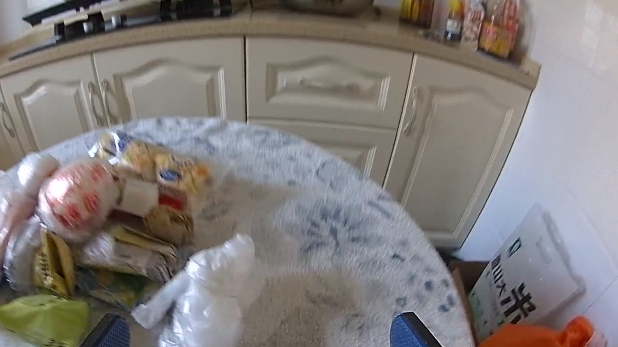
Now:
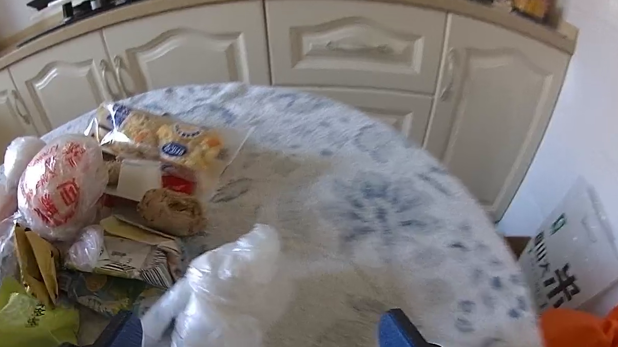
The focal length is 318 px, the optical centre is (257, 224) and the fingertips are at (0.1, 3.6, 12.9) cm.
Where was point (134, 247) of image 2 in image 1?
[138, 251]
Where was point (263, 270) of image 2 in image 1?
[243, 265]
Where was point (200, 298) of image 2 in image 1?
[197, 283]
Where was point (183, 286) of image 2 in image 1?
[183, 276]
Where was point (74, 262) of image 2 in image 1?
[93, 259]
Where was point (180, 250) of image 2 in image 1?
[175, 255]
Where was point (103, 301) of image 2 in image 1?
[113, 293]
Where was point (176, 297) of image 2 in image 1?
[178, 283]
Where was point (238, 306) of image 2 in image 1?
[225, 290]
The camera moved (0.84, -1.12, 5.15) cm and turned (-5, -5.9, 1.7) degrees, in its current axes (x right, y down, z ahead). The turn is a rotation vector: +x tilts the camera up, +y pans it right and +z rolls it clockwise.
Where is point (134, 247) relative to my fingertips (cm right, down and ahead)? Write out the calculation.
Same point in image 1: (138, 251)
Lens distortion: small
Corrected for the turn = (138, 251) rotated by (5, 5.9, -1.7) degrees = (175, 226)
Shift in x = 175 - 134 = 41 px
Pixels from centre = 175 - 257 = -82 px
Depth = (focal length · move right - pixels from centre · move ahead) / shift = (318 · 0.84 - (-82) · 5.15) / 41 = (267.12 - (-422.3)) / 41 = 689.42 / 41 = 16.8 cm
Right of the camera ≈ -6.9 cm
Down from the camera ≈ 1.3 cm
Offset = (right, down, depth) - fingertips = (-6.9, 1.3, 16.8) - (0.1, 3.6, 12.9) = (-7.0, -2.3, 3.9) cm
Would closing now pinch that exact spot? no
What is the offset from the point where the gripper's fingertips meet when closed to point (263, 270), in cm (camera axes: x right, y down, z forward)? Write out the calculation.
Same point in image 1: (243, 265)
Lens distortion: small
Corrected for the turn = (243, 265) rotated by (5, 5.9, -1.7) degrees = (277, 237)
Shift in y = 237 - 270 = -33 px
Pixels from centre = 237 - 224 = 13 px
Depth = (focal length · move down - pixels from centre · move ahead) / shift = (318 · (-1.12) - 13 · 5.15) / (-33) = (-356.16 - 66.95) / (-33) = -423.11 / (-33) = 12.8 cm
Right of the camera = (x - centre x) · depth / focal length = (263 - 257) · 12.8 / 318 = 0.2 cm
Down from the camera = (y - centre y) · depth / focal length = (270 - 224) · 12.8 / 318 = 1.9 cm
Offset = (right, down, depth) - fingertips = (0.2, 1.9, 12.8) - (0.1, 3.6, 12.9) = (0.1, -1.7, -0.1) cm
Would closing now pinch that exact spot? maybe
